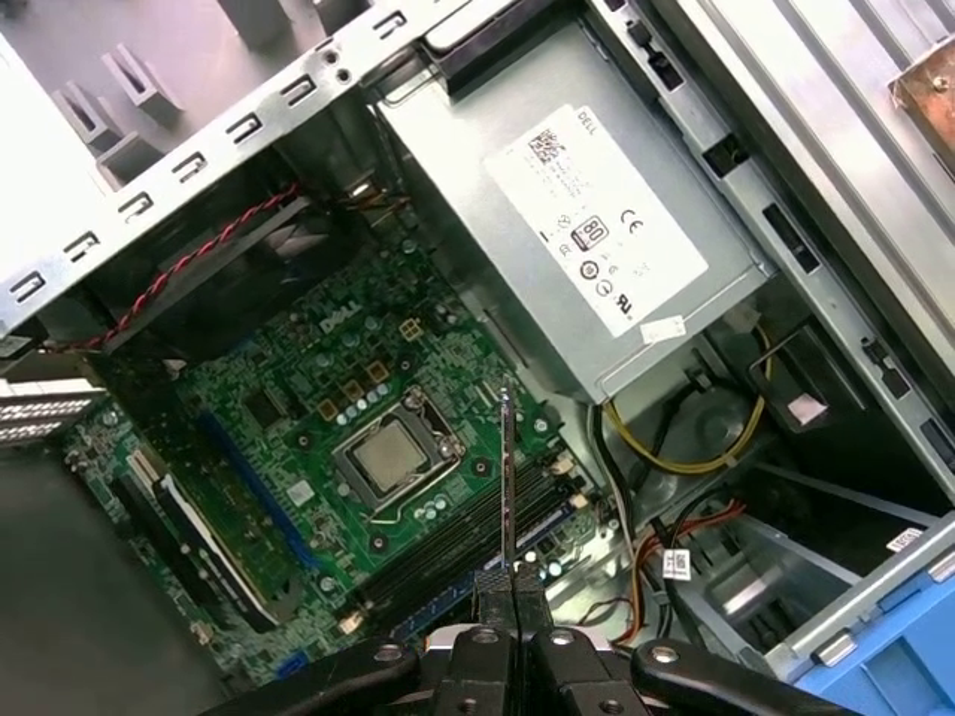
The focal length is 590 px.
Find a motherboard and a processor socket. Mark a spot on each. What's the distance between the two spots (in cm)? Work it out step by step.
Motherboard: at (300, 481), depth ≈ 34.9 cm
Processor socket: at (406, 448), depth ≈ 34.4 cm
Gap in the image plane ≈ 6.6 cm
Depth gap = 34.9 − 34.4 = 0.5 cm
Distance = √(gap in the image plane² + depth gap²) = √(6.6² + 0.5²) = 6.6 cm
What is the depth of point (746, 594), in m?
0.356
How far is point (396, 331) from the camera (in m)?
0.351
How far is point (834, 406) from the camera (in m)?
0.211
